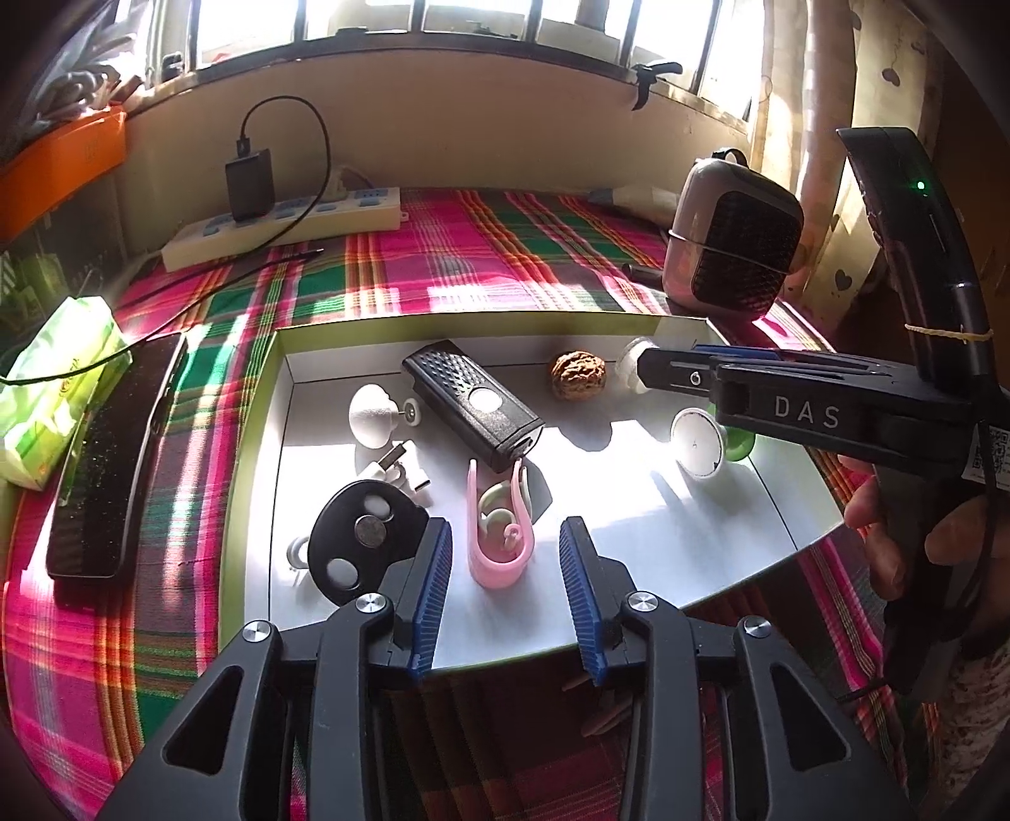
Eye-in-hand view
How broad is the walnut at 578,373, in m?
My estimate is 0.028m.
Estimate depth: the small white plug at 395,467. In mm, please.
Somewhere near 151mm.
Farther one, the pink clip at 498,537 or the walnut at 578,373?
The walnut lies farther out.
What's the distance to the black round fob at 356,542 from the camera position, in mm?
Close to 112mm.
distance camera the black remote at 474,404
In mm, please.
Close to 157mm.
